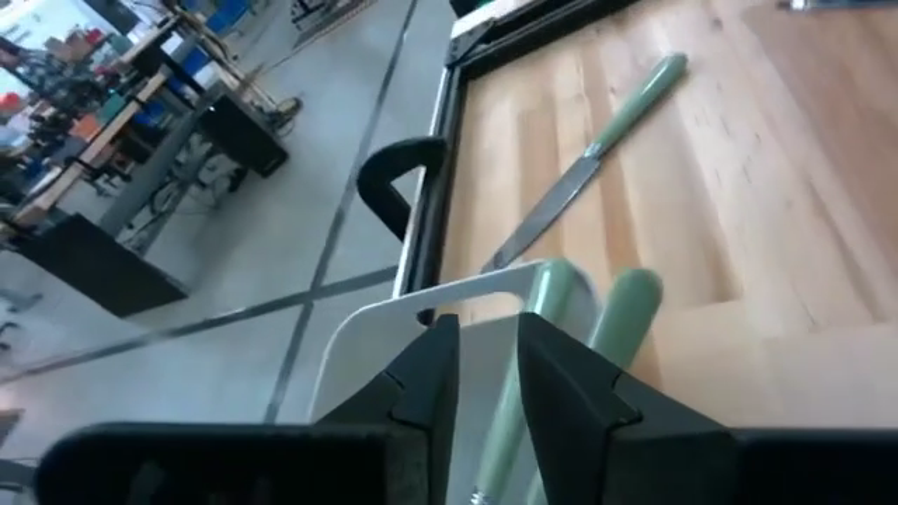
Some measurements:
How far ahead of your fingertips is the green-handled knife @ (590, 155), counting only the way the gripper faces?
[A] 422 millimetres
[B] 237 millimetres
B
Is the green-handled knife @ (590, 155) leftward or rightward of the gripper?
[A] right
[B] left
A
